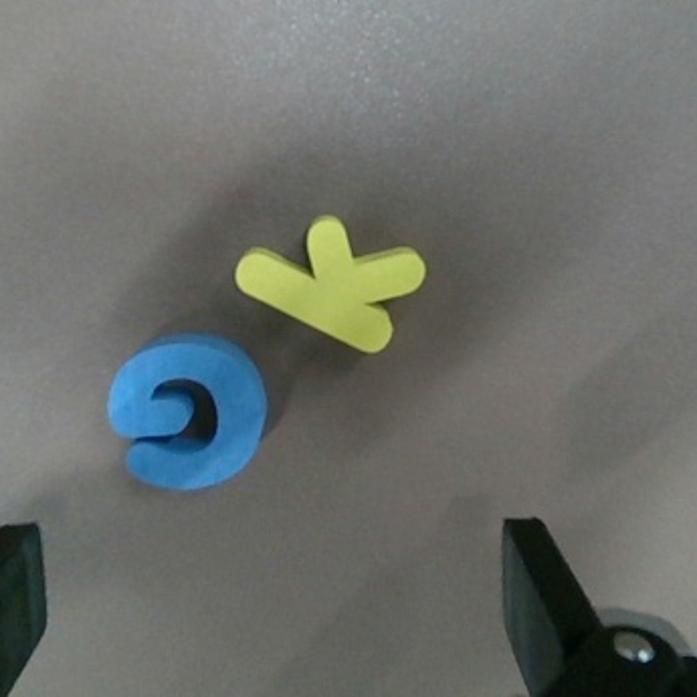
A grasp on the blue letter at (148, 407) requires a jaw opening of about 0.030 metres.
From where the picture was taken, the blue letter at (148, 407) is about 0.158 metres away.
